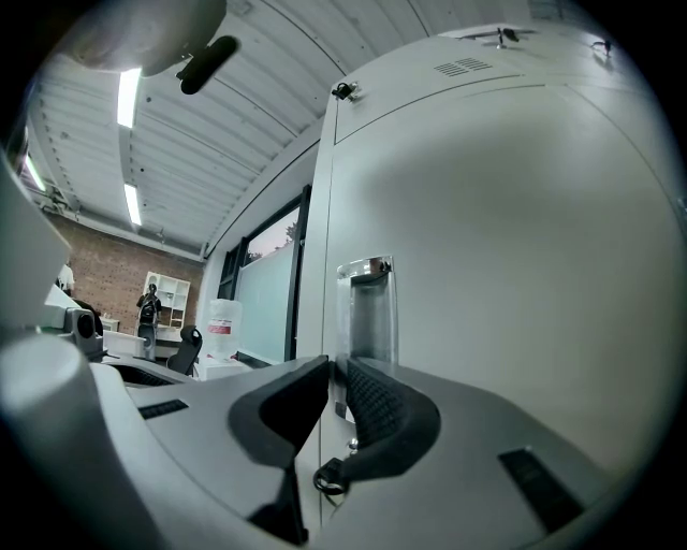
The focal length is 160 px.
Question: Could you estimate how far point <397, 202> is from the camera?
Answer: 0.113 m

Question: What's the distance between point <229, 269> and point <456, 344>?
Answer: 3.806 m

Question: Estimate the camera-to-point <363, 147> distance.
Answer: 0.141 m

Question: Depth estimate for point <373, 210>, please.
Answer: 0.124 m

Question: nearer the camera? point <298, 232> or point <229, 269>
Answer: point <298, 232>

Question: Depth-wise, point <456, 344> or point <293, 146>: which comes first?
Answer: point <456, 344>

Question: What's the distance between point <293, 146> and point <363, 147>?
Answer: 1.774 m

